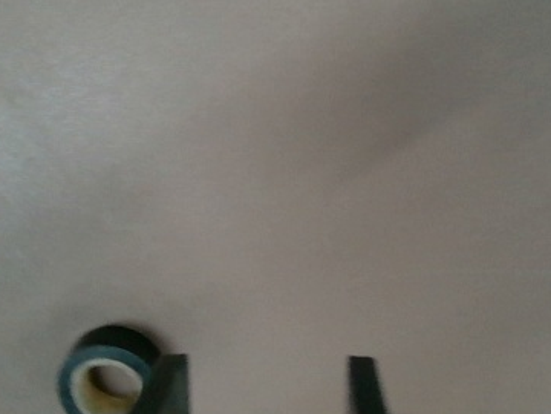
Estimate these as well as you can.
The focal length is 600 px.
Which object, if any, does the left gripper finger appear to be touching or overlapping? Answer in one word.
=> Tape
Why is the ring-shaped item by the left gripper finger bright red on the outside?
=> It isn't red; its outside is dark, looking black to dark teal.
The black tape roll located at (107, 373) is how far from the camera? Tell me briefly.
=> Roughly 31.3 centimetres.
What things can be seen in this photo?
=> A roll of tape, two dark gripper fingers and a plain pale surface are in view.
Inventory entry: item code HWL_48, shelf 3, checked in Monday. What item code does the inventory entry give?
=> The item code is HWL_48.
